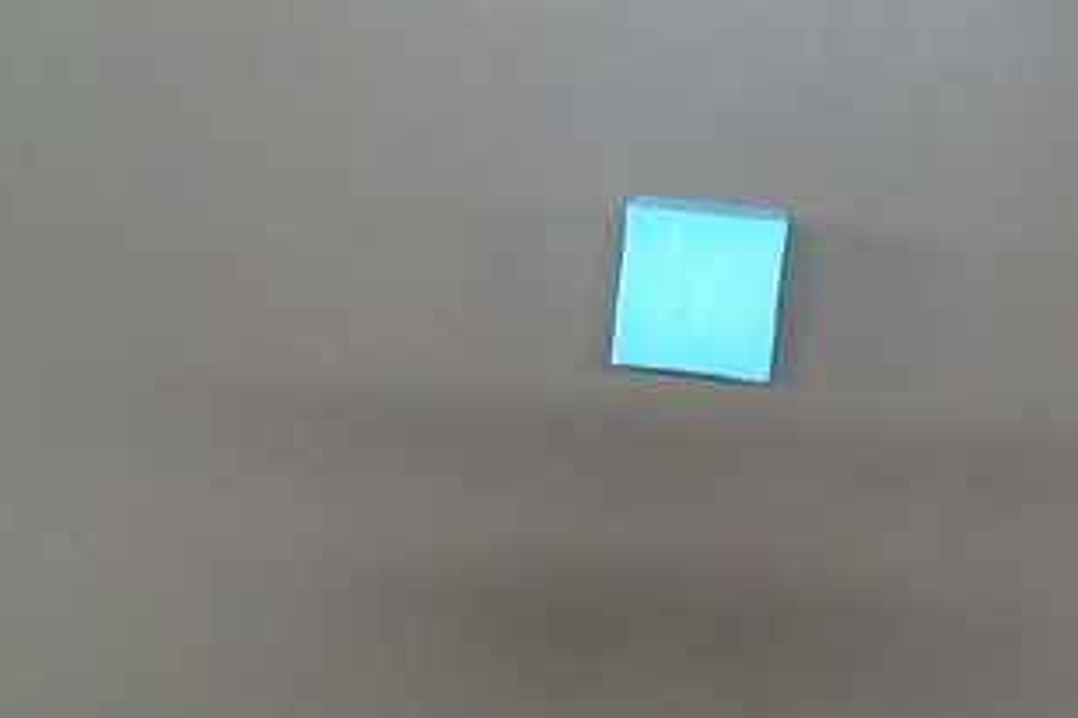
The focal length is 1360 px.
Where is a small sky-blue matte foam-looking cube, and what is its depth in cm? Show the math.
Position in the image: (701, 264)
Edge pixels: (691, 372), (708, 204)
Size in pixels = √((708 - 691)² + (372 - 204)²) = 169 px
True size ≈ 6.3 cm
Depth = focal length · true size / size in pixels = 1360 · 6.3 / 169 = 50.7 cm
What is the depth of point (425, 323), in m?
0.561
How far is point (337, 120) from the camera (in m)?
0.549
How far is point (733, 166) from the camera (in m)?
0.545
